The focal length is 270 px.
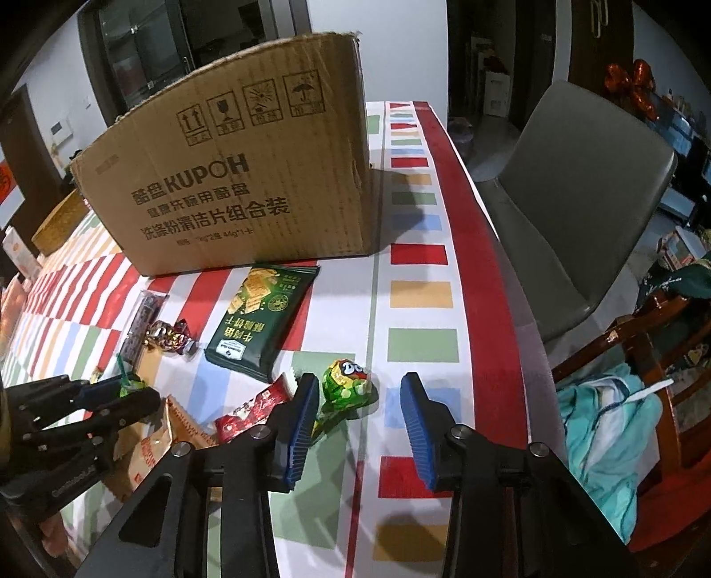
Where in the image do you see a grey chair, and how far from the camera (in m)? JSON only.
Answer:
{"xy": [578, 187], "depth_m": 0.367}

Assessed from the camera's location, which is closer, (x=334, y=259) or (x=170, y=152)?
(x=170, y=152)

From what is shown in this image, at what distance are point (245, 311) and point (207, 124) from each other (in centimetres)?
11.7

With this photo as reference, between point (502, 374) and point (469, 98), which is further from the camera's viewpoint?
point (469, 98)

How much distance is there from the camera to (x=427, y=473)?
69 millimetres

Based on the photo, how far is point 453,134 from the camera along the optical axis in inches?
57.31

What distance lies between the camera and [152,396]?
13.5 cm

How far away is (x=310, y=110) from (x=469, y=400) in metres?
0.17

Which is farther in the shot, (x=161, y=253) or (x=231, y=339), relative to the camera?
(x=161, y=253)

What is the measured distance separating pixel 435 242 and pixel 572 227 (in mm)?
441

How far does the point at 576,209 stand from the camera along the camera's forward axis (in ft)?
1.27

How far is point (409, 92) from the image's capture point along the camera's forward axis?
38.35 inches

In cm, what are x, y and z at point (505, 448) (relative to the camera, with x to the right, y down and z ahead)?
(4.6, 4.5, 6.9)

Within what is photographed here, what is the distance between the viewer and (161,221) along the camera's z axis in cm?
15.8

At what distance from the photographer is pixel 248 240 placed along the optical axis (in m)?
0.18

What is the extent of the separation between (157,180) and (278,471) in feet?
0.59

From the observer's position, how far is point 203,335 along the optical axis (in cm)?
17.4

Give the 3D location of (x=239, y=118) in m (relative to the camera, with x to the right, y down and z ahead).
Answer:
(-0.061, -0.095, 0.104)
